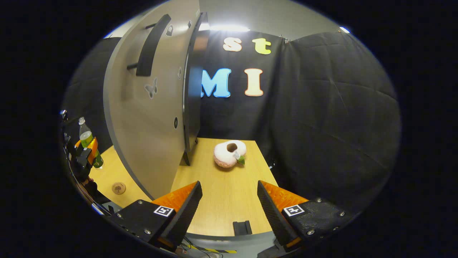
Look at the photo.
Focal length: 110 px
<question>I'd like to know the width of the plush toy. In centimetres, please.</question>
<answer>16.2cm</answer>
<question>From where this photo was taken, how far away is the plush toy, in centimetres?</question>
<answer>51.1cm</answer>
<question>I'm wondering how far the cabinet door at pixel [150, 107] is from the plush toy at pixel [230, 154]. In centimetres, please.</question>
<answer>40.6cm</answer>
